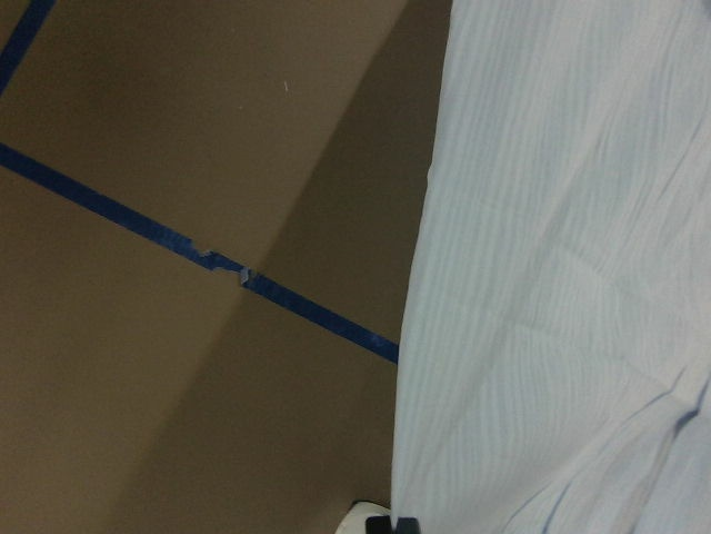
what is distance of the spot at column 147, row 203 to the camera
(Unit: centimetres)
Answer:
Approximately 27.5 centimetres.
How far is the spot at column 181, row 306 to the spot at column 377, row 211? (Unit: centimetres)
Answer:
The distance is about 11.9 centimetres.
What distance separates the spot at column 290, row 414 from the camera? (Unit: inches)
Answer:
Maybe 11.4 inches.
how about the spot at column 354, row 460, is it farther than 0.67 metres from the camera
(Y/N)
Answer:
N
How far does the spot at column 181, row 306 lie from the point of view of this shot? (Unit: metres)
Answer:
I'd estimate 0.277 metres.
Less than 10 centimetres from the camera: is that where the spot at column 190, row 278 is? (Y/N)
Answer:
N
